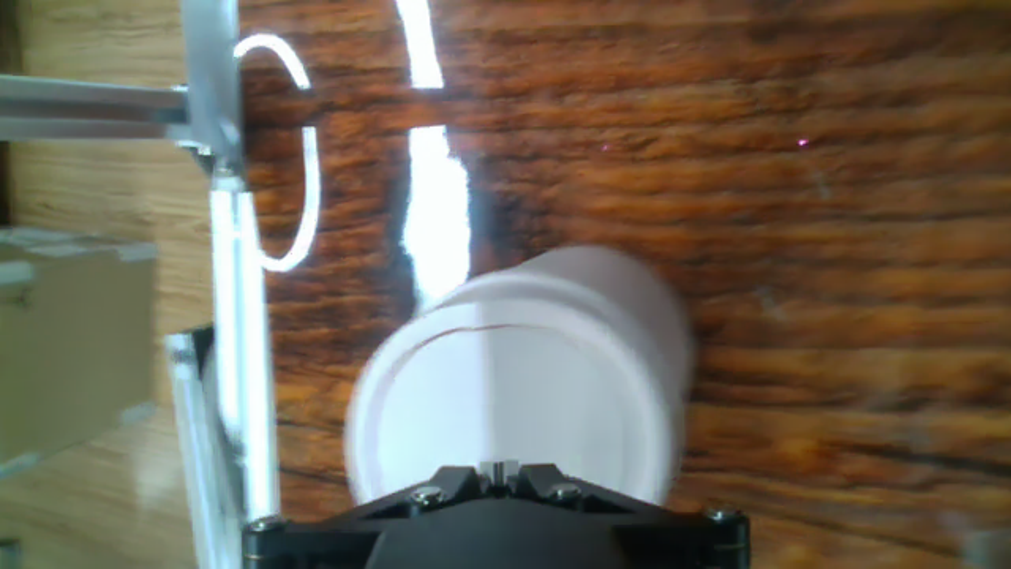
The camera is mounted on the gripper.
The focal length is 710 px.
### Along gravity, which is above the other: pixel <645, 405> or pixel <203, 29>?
Pixel <645, 405>

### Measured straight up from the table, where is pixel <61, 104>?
12.9 cm

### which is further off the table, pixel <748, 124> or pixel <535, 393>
Pixel <535, 393>

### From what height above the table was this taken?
41.7 cm

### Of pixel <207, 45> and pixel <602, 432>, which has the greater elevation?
Pixel <602, 432>

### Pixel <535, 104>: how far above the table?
0.0 cm

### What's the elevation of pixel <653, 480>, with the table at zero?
14.6 cm

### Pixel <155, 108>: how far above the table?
7.0 cm

